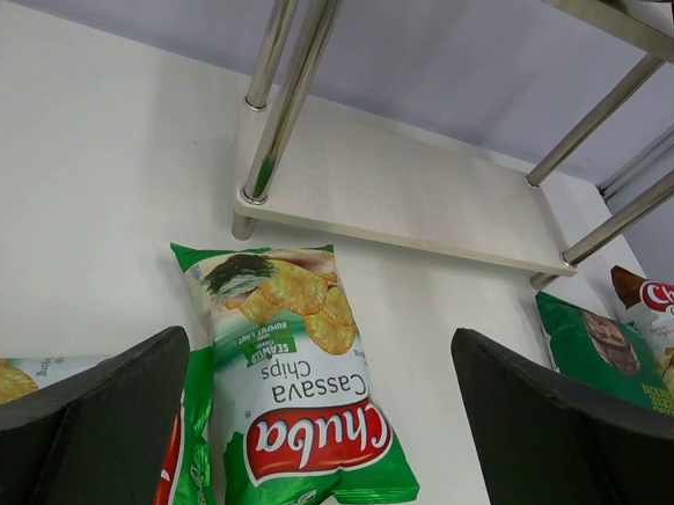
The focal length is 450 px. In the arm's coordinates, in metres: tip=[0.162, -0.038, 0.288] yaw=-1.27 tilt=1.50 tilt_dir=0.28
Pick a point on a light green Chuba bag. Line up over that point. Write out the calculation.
Light green Chuba bag: pixel (298, 394)
Spot straight below the gripper: (206, 485)
Offset right in the image: about 0.056 m
Offset up in the image: about 0.067 m
Image right, in the arm's axes = (cos(yaw), sin(yaw)) = (cos(-1.27), sin(-1.27)) = (0.296, -0.955)
Image up, in the arm's axes = (-sin(yaw), cos(yaw)) = (0.955, 0.296)
Move = offset right * image right + offset up * image up = 0.056 * (0.296, -0.955) + 0.067 * (0.955, 0.296) = (0.081, -0.034) m
Goal = tip + move = (0.162, -0.038) + (0.081, -0.034) = (0.243, -0.072) m
Distance to move = sqrt(0.081^2 + (-0.034)^2) = 0.088 m
Lined up already (within 0.02 m)? 0.088 >= 0.02, so no
